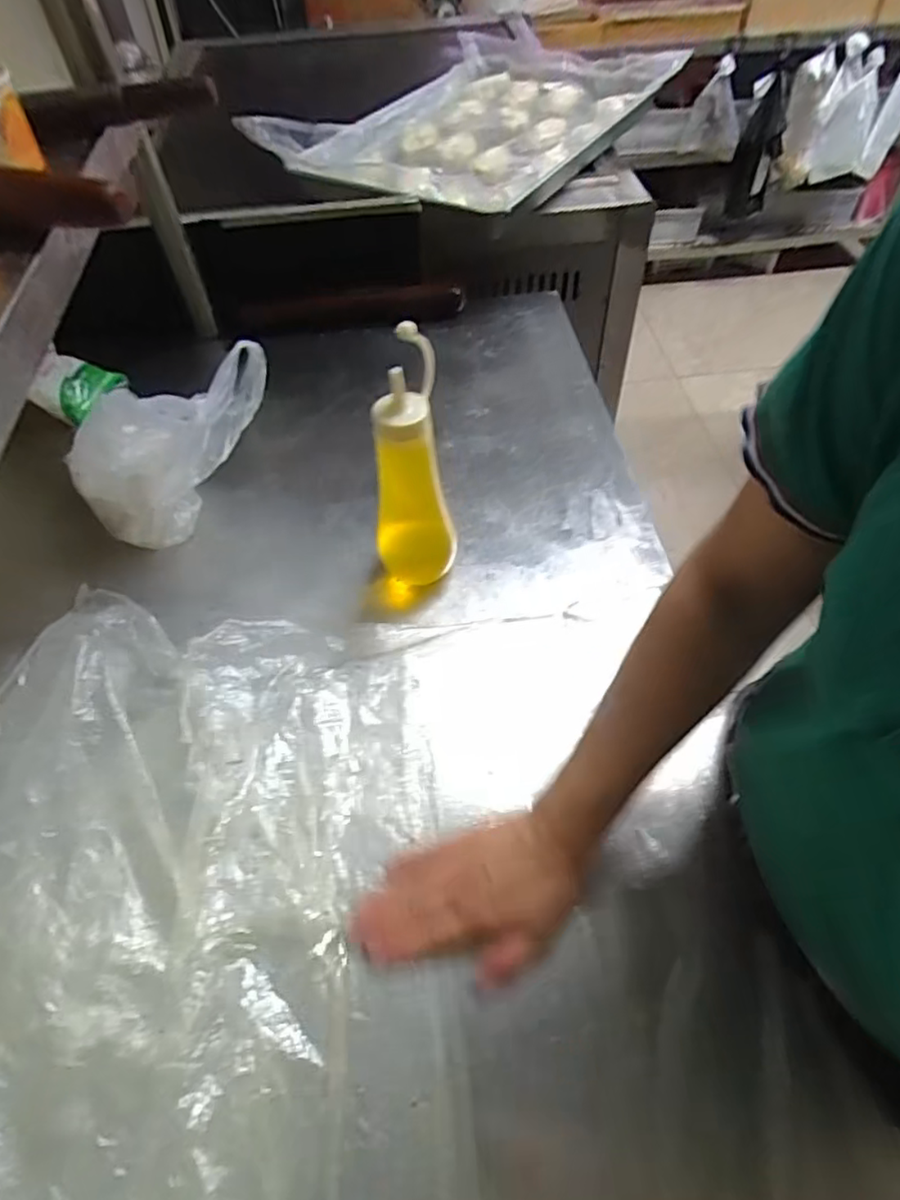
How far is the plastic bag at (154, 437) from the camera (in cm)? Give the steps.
Opposite edges: (242, 341), (130, 545)
True span ≈ 24.4 cm
Span in pixels = √((242 - 130)² + (545 - 341)²) = 233 px
Focal length ≈ 640 px
Distance = focal length · true span / span in pixels = 640 · 24.4 / 233 = 67.0 cm
